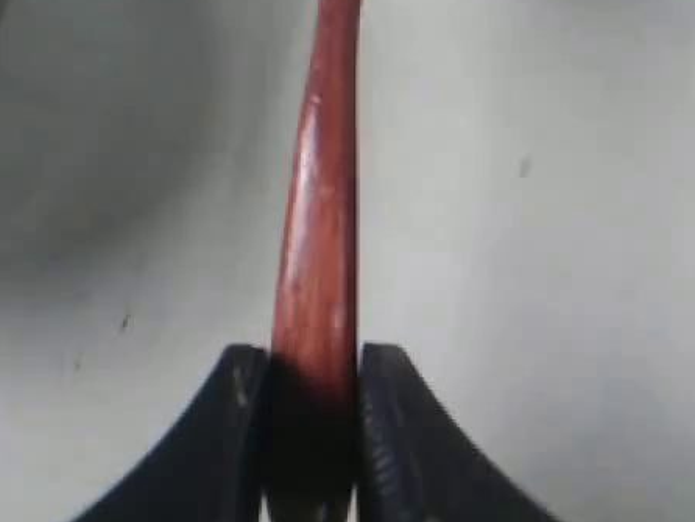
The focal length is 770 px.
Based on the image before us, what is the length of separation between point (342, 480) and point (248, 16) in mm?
133

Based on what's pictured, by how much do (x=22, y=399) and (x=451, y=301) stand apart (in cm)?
10.8

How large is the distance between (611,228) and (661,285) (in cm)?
2.0

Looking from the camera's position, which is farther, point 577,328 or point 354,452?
point 577,328

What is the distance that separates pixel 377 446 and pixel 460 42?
0.139m

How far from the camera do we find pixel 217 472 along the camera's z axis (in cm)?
8.2

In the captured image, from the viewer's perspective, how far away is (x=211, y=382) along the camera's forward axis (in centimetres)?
10.3

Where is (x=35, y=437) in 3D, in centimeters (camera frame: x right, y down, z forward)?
(-7.4, 4.1, 18.5)

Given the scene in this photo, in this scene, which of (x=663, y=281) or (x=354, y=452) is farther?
(x=663, y=281)

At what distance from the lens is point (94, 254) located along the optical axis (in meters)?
0.190

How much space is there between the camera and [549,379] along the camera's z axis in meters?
0.202

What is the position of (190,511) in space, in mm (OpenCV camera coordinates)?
(-15, 23, 74)

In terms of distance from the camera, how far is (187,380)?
0.625ft

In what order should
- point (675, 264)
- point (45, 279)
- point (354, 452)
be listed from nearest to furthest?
point (354, 452) < point (45, 279) < point (675, 264)

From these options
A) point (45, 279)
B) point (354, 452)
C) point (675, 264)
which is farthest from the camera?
point (675, 264)

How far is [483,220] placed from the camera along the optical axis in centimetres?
20.3

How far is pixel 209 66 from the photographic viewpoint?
0.196 metres

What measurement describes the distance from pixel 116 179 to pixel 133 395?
0.053 metres

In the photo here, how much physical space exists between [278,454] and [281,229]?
94 millimetres

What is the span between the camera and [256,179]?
0.642 ft

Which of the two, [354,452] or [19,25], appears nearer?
[354,452]

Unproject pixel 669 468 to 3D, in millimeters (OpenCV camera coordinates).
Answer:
(81, 52, 205)

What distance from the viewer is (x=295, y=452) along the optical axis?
0.108 m
